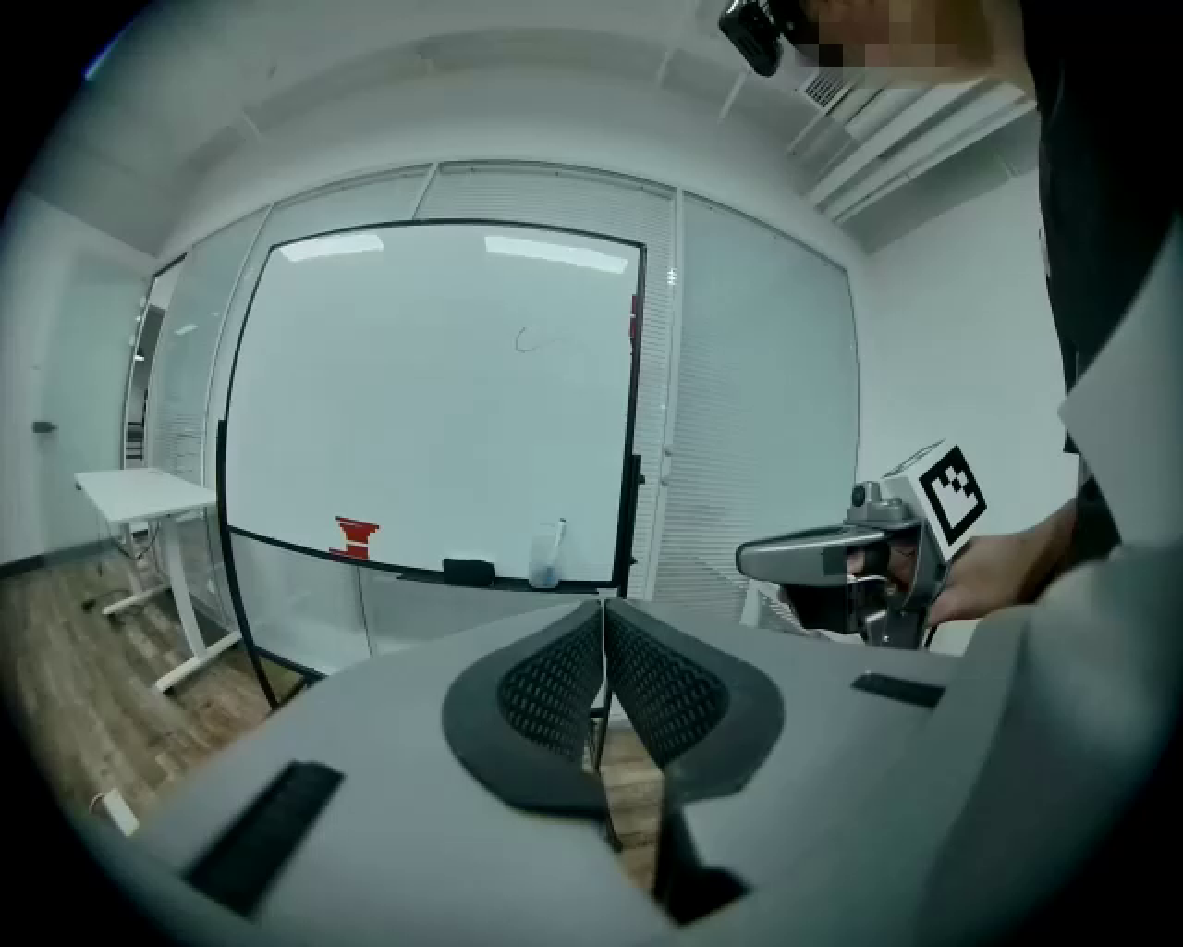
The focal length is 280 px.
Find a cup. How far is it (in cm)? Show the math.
Pixel: (551, 552)
Edges: (542, 589), (550, 523)
Size in pixels = sqrt((550 - 542)^2 + (589 - 523)^2) = 66 px
Real size: about 14.8 cm
Distance from the camera = focal length * real size / size in pixels = 280 * 14.8 / 66 = 62.8 cm
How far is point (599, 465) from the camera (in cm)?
63.4
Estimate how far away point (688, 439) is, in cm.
97.1
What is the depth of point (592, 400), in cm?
62.4
